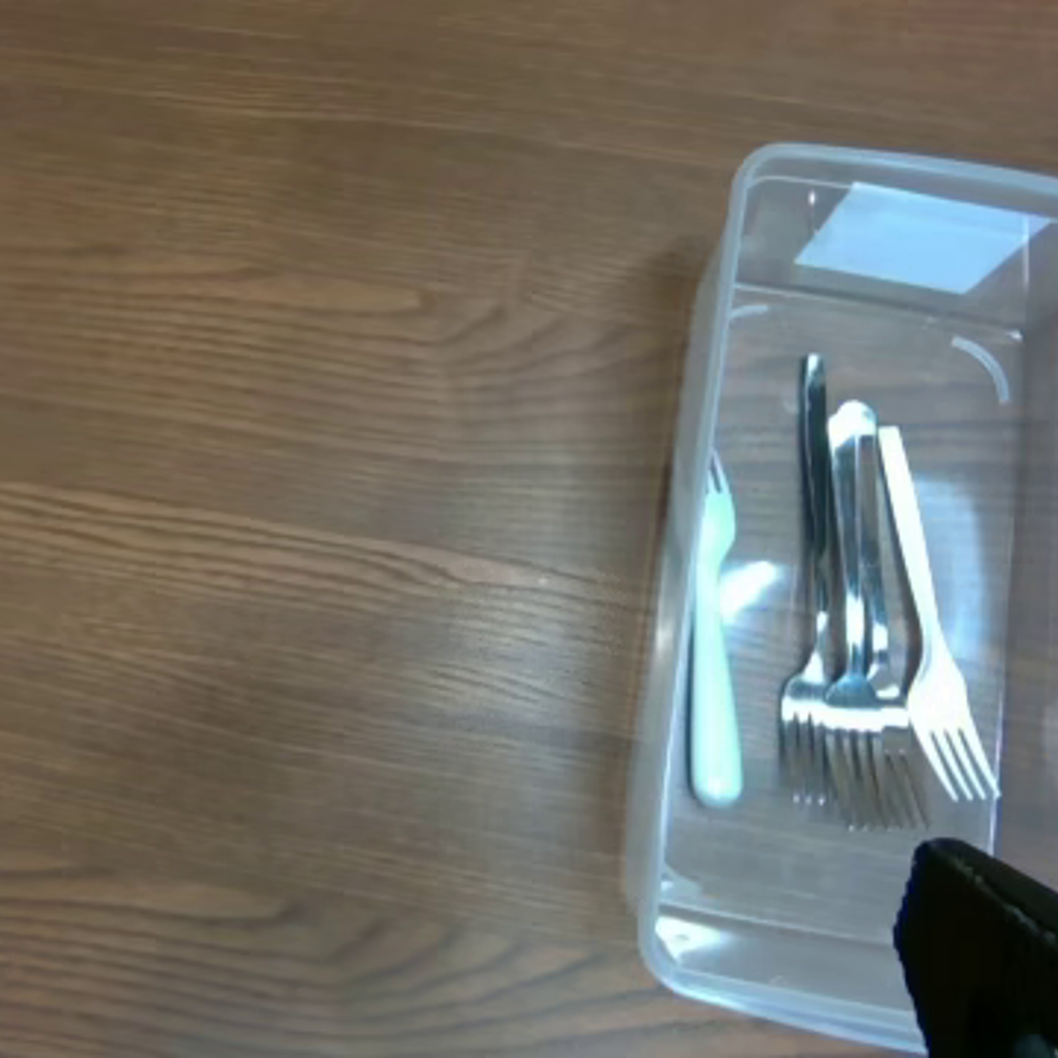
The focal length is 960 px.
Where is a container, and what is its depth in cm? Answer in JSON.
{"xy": [997, 295], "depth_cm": 43.3}
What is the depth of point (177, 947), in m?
0.405
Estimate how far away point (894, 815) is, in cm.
41.4
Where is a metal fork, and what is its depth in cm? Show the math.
Pixel: (865, 715)
Edge pixels: (828, 426), (878, 823)
Size in the image = √((878 - 828)² + (823 - 426)²) = 400 px
Real size ≈ 17.9 cm
Distance from the camera = focal length × real size / size in the image = 960 × 17.9 / 400 = 43.0 cm
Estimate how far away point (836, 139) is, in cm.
47.9
